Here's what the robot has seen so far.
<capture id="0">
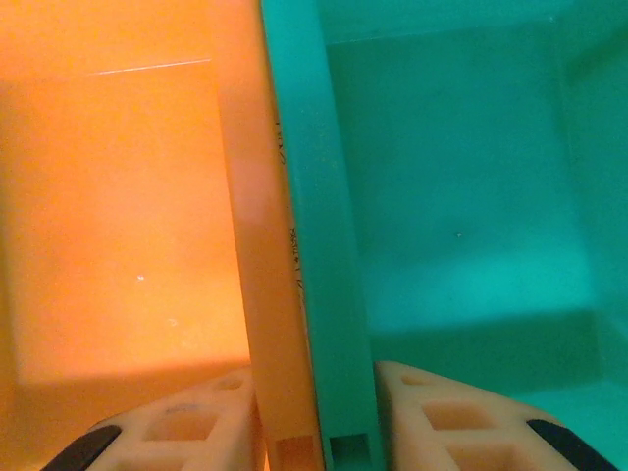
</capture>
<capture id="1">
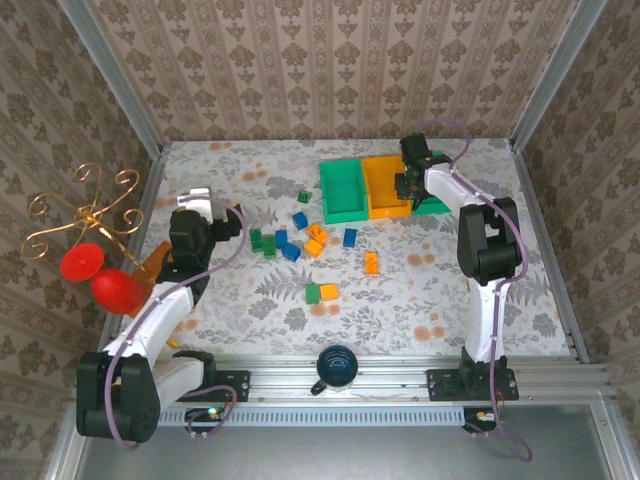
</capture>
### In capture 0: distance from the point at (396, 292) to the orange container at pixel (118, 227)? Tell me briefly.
About 4 inches apart.

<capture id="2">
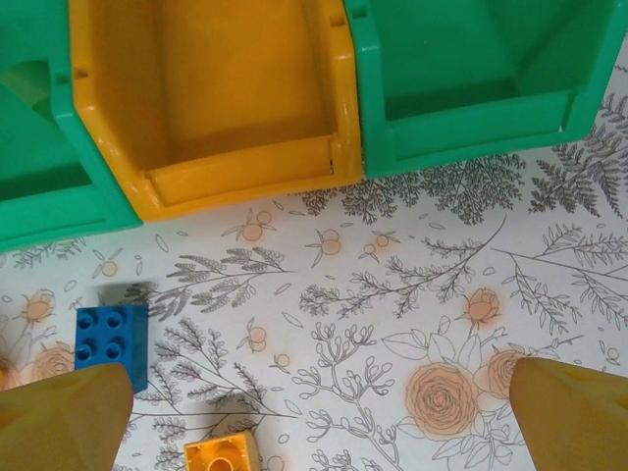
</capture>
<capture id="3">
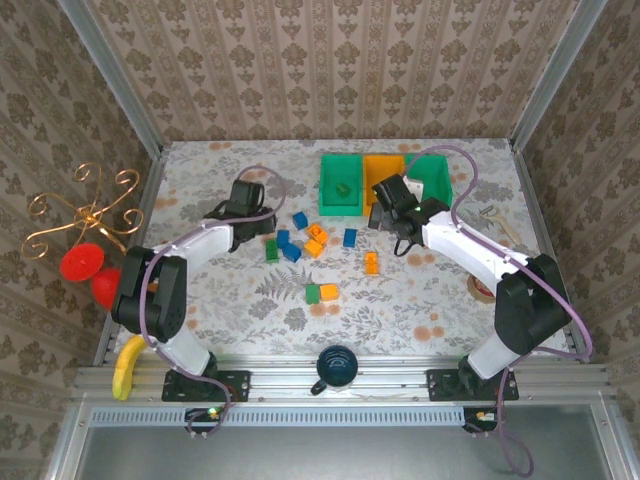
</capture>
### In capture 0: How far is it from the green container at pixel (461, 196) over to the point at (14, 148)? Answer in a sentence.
The distance is about 6 inches.

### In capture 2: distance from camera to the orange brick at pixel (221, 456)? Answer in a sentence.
The orange brick at pixel (221, 456) sits about 7 inches away.

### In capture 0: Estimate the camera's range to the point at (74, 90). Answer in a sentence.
The point at (74, 90) sits about 5 inches away.

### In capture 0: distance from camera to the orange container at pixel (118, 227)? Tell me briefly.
5 inches from the camera.

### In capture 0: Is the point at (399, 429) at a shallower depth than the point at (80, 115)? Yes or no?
Yes.

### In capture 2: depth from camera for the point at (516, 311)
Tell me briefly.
Roughly 8 inches.

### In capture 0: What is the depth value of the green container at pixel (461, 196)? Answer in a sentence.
Its depth is about 6 inches.

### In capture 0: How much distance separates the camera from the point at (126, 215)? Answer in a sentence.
That's 5 inches.

